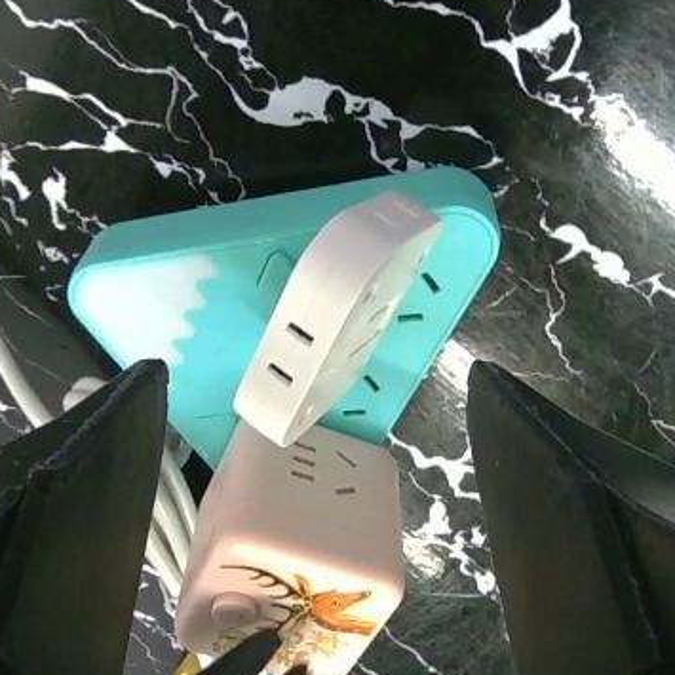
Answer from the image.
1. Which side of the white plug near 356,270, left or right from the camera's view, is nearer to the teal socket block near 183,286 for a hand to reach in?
left
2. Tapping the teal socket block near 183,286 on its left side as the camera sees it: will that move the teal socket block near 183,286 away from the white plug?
no
